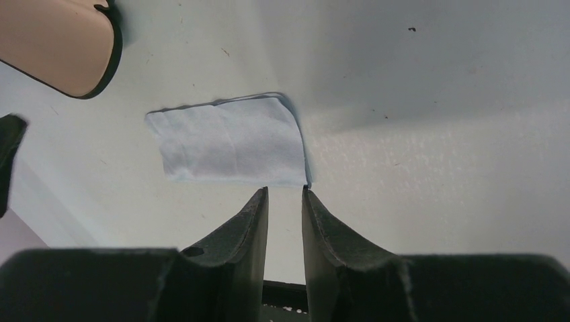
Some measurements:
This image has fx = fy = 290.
Could you tell me how far apart the blue-grey cloth at (229, 141) and the surface at (40, 209) really are (metres)? Answer in JSON.
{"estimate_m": 0.522}
For this image, is the camera closer to the surface at (148, 143) or not, when compared with the surface at (405, 250)? Answer in JSON.
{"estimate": false}
How far does the camera sit from the surface at (482, 221) (metres)? Answer in JSON.
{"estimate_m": 0.158}
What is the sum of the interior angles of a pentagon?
The interior angles of a pentagon add up to 540 degrees.
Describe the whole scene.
A folded blue-grey cloth lies on a pale, plain surface with a few small dark specks. A beige object with a dark rim is partly visible in the upper left corner, and a dark object pokes in at the left edge. The black jaws of a gripper reach in from the bottom.
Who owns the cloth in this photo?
Can't tell from the photo.
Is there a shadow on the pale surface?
Yes, there is a shadow on the surface.
Can you tell how far the blue-grey cloth at (229, 141) is from the camera (metres)? Answer in JSON.
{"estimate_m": 0.211}
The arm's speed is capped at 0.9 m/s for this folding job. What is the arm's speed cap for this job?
The arm's speed is capped at 0.9 m/s.
